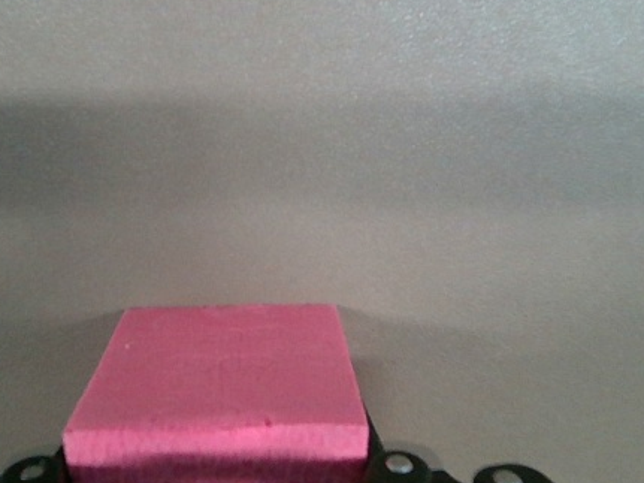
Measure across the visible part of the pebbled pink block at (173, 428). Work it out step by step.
True size ≈ 5.6 cm
Opposite edges: (66, 428), (366, 428)
Size in pixels = 366 − 66 = 300 px
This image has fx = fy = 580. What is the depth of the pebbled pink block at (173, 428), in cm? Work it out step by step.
Distance = focal length × true size ÷ size in pixels = 580 × 5.6 ÷ 300 = 10.8 cm
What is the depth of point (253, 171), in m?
0.158
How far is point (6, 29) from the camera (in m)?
0.150
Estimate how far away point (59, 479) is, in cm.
10.9
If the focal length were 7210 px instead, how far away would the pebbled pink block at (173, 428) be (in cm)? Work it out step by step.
Distance = focal length × true size ÷ size in pixels = 7210 × 5.6 ÷ 300 = 134.6 cm
